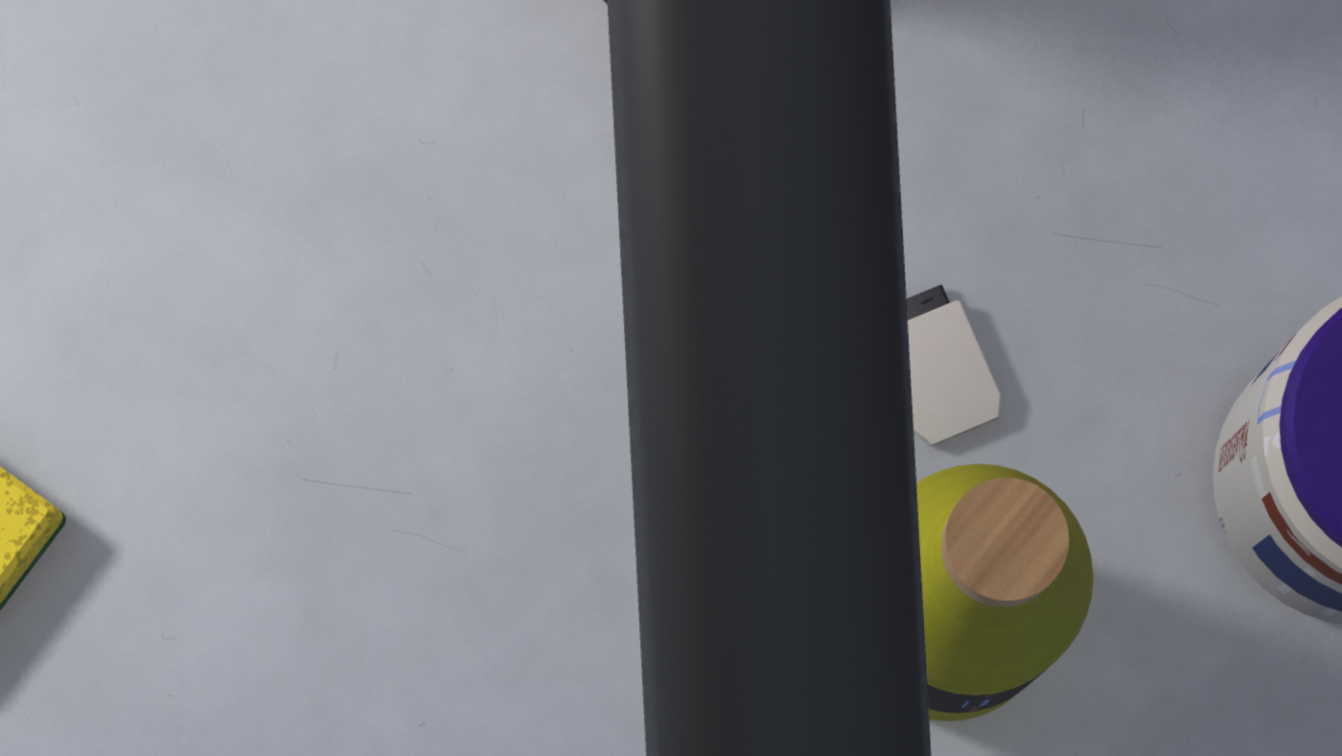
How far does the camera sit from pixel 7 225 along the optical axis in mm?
1239

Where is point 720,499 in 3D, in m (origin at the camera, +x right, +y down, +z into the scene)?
(0.007, 0.018, 0.607)

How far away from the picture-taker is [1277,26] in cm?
124.6

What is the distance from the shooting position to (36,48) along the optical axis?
4.090ft

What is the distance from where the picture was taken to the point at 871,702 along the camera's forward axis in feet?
1.994

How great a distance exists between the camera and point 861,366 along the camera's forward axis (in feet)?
2.002

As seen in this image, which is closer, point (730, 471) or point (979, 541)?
point (730, 471)

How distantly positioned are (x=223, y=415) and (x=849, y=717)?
646mm

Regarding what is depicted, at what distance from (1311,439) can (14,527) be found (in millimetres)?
381

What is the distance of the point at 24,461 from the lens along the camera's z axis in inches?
48.36

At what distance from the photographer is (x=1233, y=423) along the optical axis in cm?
119.0

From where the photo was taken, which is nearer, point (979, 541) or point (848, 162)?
point (848, 162)

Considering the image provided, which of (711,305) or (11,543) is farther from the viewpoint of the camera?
(11,543)

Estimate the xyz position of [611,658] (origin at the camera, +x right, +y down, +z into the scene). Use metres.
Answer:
(-0.018, 0.084, 1.219)

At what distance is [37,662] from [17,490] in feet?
0.179

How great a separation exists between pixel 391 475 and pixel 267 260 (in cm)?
7.6

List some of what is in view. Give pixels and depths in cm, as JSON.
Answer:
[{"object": "plug", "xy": [947, 369], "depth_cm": 122.3}]

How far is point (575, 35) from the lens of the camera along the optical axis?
4.090 ft
